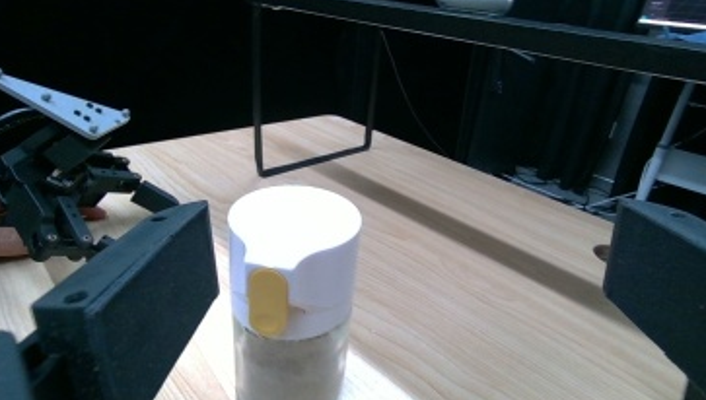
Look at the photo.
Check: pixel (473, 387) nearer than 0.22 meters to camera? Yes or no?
No
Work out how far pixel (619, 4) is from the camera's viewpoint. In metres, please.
Approx. 1.671 meters
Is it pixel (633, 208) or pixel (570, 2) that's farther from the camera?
Pixel (570, 2)
